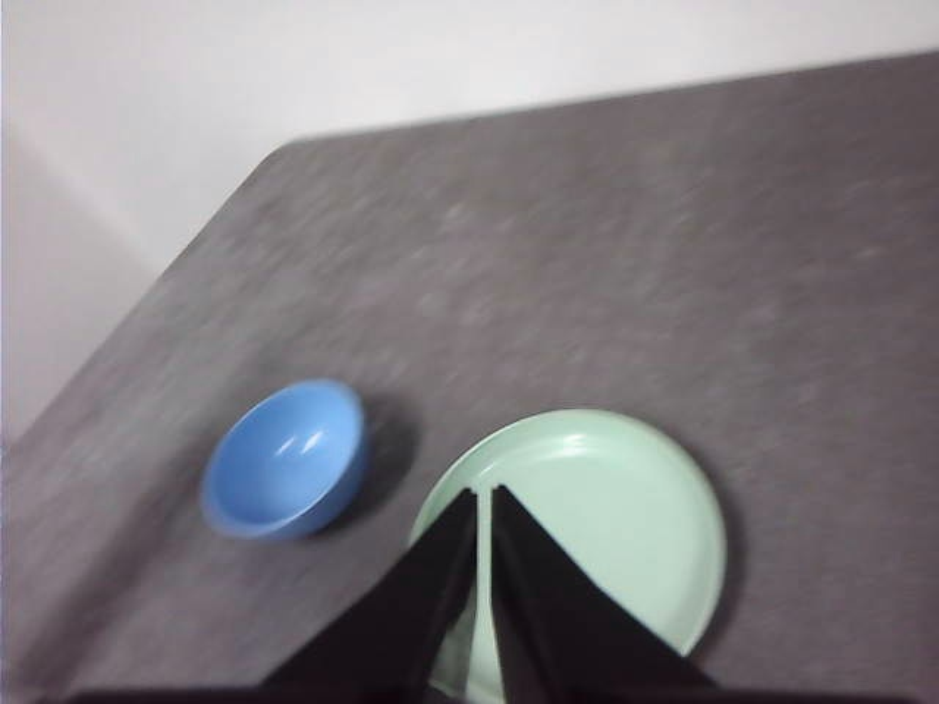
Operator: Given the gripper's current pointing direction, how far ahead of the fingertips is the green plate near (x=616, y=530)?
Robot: 24.7 cm
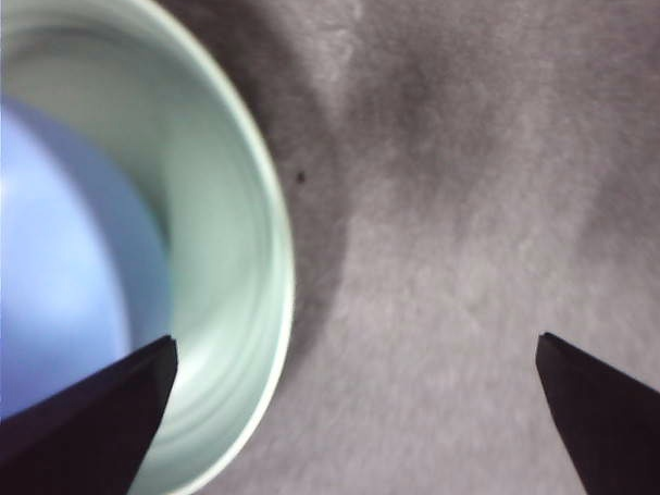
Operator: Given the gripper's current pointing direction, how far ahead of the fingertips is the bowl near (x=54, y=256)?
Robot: 6.6 cm
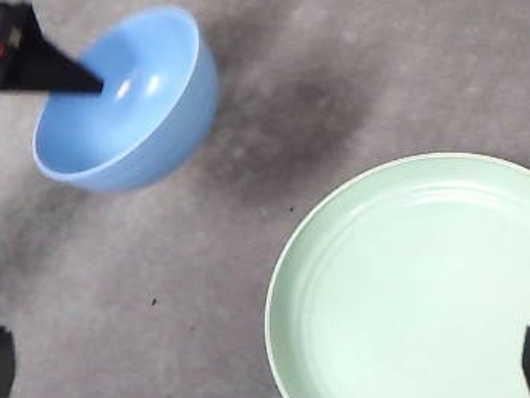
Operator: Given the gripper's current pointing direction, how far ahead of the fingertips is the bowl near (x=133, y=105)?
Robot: 39.1 cm
